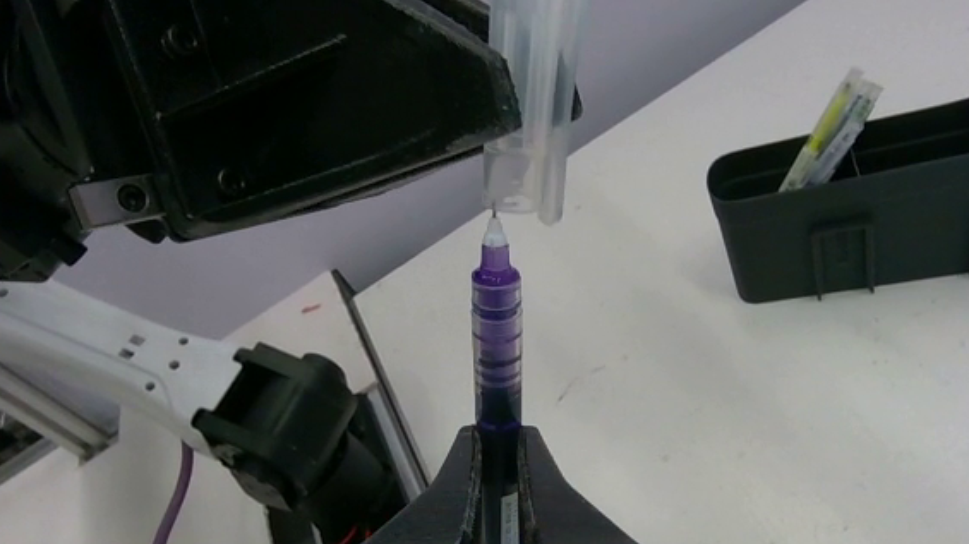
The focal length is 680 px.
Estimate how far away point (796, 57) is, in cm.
64.8
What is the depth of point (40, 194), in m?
0.232
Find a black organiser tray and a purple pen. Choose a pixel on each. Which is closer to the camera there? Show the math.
Black organiser tray: at (935, 194), depth ≈ 38.9 cm
Purple pen: at (498, 284), depth ≈ 12.3 cm
Depths: 12.3 < 38.9
Closer: purple pen
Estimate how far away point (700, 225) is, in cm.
55.8
